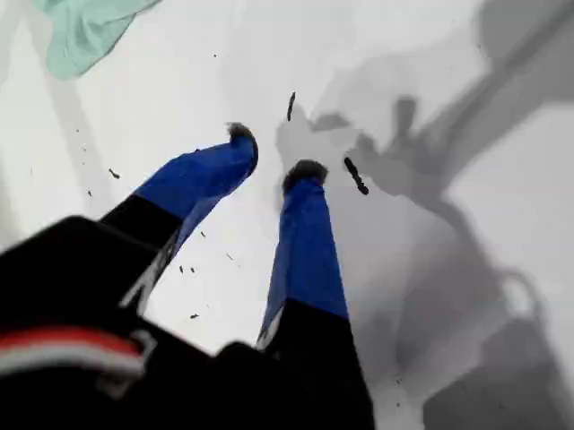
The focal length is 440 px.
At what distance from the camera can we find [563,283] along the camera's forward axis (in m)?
0.13

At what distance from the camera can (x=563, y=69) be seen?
0.12m

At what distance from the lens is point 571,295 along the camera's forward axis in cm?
13.0

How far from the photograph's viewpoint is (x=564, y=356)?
136mm

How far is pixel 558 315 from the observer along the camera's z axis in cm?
13.4

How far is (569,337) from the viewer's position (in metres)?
0.13

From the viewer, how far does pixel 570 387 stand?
0.14 meters
